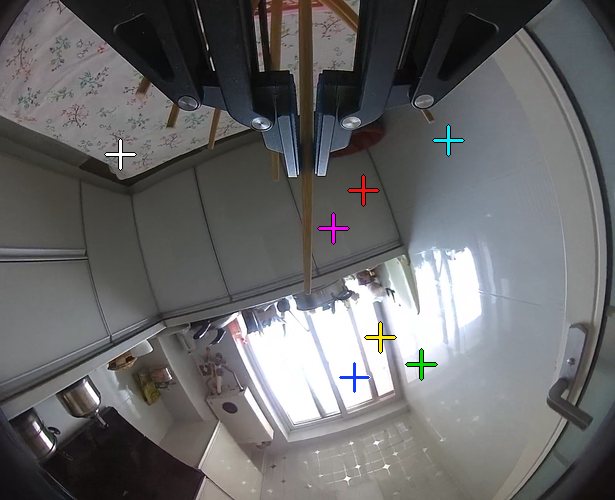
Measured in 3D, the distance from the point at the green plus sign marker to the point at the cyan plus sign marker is 1210mm.
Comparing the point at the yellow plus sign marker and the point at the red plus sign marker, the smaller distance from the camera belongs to the point at the red plus sign marker.
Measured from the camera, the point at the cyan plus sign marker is 498mm away.
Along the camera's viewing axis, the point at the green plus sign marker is 1090mm out.
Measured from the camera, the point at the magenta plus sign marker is 996mm away.
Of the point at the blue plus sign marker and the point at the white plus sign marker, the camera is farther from the point at the blue plus sign marker.
